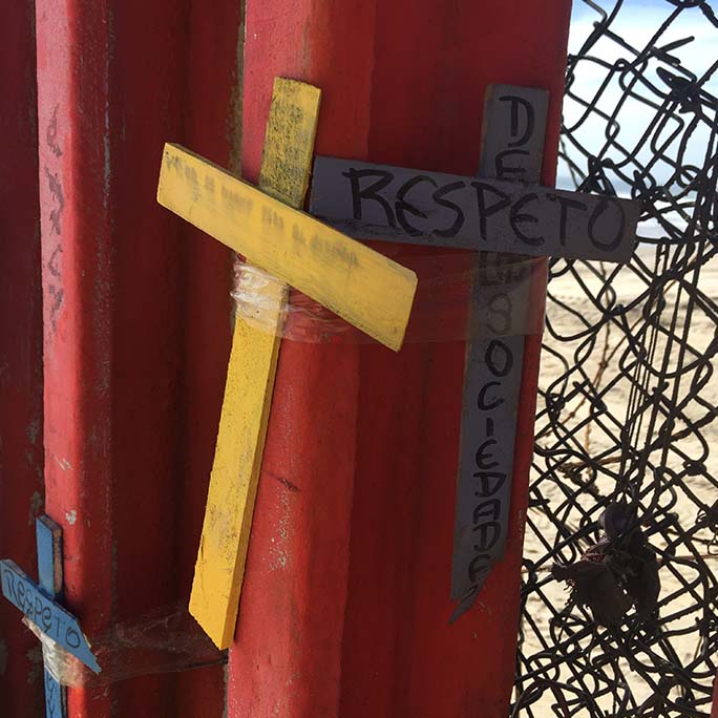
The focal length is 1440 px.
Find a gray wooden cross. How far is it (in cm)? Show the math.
Position in the image: (494, 291)
Edge pixels: (473, 602), (490, 89)
Span in the image = √((490 − 473)² + (602 − 89)²) = 513 px
Actual span ≈ 41.5 cm
Depth = focal length × actual span ÷ span in the image = 1440 × 41.5 ÷ 513 = 116.5 cm
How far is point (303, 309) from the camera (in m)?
1.19
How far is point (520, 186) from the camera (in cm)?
114.6
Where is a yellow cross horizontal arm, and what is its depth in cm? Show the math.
Position in the image: (290, 245)
Edge pixels: (162, 167), (407, 316)
Span in the image = √((407 − 162)² + (316 − 167)²) = 287 px
Actual span ≈ 22.8 cm
Depth = focal length × actual span ÷ span in the image = 1440 × 22.8 ÷ 287 = 114.4 cm
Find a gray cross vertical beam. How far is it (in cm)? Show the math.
Position in the image: (493, 354)
Edge pixels: (456, 618), (519, 89)
Span in the image = √((519 − 456)² + (618 − 89)²) = 533 px
Actual span ≈ 45.1 cm
Depth = focal length × actual span ÷ span in the image = 1440 × 45.1 ÷ 533 = 121.8 cm
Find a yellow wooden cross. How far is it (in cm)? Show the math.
Position in the image: (254, 346)
Edge pixels: (225, 645), (300, 86)
Span in the image = √((300 − 225)² + (645 − 86)²) = 564 px
Actual span ≈ 46.9 cm
Depth = focal length × actual span ÷ span in the image = 1440 × 46.9 ÷ 564 = 119.7 cm
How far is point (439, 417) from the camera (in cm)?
123.6
